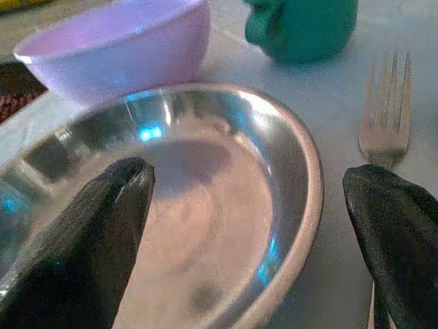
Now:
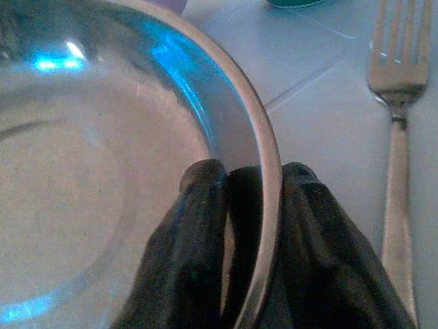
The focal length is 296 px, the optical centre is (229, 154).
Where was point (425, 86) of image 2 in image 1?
[406, 149]
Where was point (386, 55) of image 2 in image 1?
[375, 124]
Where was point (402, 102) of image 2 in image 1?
[387, 165]
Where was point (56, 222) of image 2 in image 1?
hidden
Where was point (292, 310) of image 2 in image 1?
on the gripper
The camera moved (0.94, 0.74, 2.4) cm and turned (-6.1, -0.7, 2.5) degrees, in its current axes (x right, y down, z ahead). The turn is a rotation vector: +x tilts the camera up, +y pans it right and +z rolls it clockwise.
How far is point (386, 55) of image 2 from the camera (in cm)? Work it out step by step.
Match in image 1: (375, 124)
Lens distortion: small
Corrected for the turn = (375, 124) rotated by (6.1, 0.7, -2.5) degrees = (380, 85)
Shift in y = 85 − 55 = 30 px
Pixels from centre = 85 − 154 = -69 px
Depth = (focal length × move down − pixels from centre × move ahead) / shift = (296 × 0.74 − (-69) × 2.4) / 30 = (219.04 − (-165.6)) / 30 = 384.64 / 30 = 12.8 cm
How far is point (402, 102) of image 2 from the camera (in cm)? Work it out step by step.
Match in image 1: (387, 165)
Lens distortion: small
Corrected for the turn = (387, 165) rotated by (6.1, 0.7, -2.5) degrees = (392, 126)
Shift in y = 126 − 102 = 24 px
Pixels from centre = 126 − 154 = -28 px
Depth = (focal length × move down − pixels from centre × move ahead) / shift = (296 × 0.74 − (-28) × 2.4) / 24 = (219.04 − (-67.2)) / 24 = 286.24 / 24 = 11.9 cm
